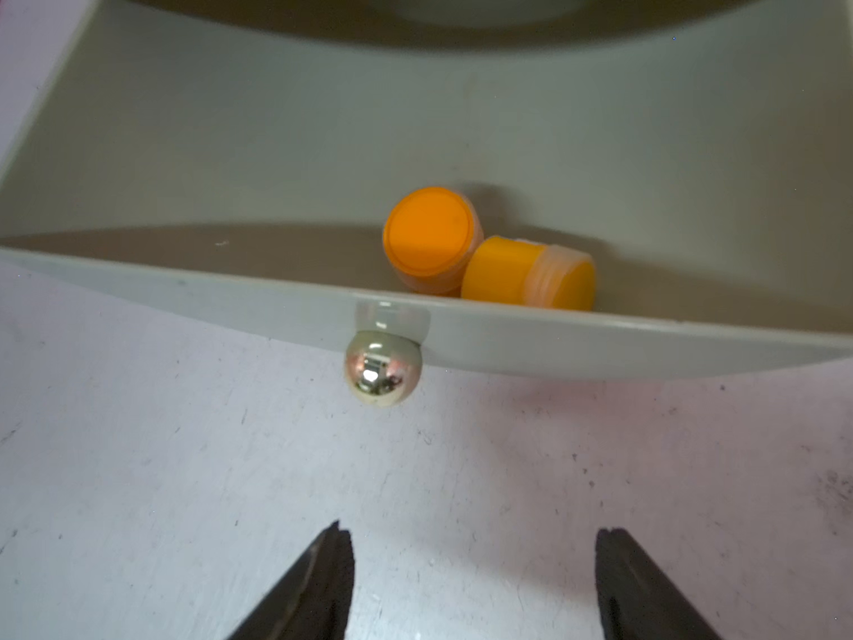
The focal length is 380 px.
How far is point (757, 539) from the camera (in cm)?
14.2
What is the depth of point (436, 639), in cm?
14.7
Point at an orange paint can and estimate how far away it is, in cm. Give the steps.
Location: (432, 236)
Edge pixels: (408, 282), (454, 192)
Span in the image = √((454 - 408)² + (282 - 192)²) = 101 px
True span ≈ 3.1 cm
Depth = focal length × true span / span in the image = 380 × 3.1 / 101 = 11.7 cm
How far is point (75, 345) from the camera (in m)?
0.206
